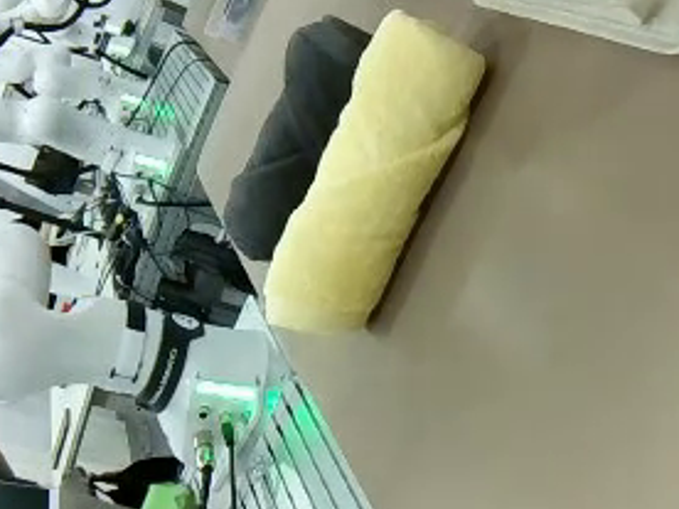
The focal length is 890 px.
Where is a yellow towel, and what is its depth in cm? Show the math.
Position in the image: (402, 124)
Opposite edges: (305, 330), (439, 35)
Span in pixels = √((439 - 305)² + (330 - 35)²) = 324 px
Real span ≈ 21.1 cm
Distance from the camera = focal length × real span / span in pixels = 890 × 21.1 / 324 = 58.0 cm
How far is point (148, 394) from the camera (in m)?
1.048
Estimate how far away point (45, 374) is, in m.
0.962
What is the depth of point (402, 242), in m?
0.593
